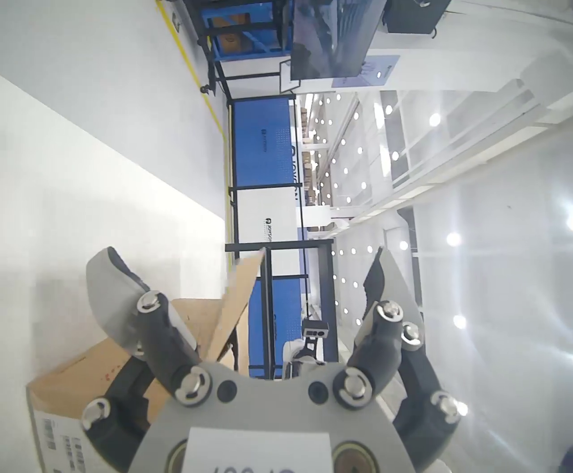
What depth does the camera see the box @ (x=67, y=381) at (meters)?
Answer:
Somewhere near 0.179 meters.
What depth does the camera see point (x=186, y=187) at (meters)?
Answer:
Somewhere near 1.969 meters.
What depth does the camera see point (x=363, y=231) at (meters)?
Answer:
Somewhere near 6.241 meters.
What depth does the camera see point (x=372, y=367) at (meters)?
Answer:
Somewhere near 0.062 meters.
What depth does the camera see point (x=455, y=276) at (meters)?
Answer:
Somewhere near 4.052 meters.
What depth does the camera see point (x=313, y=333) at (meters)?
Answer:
Somewhere near 0.546 meters.
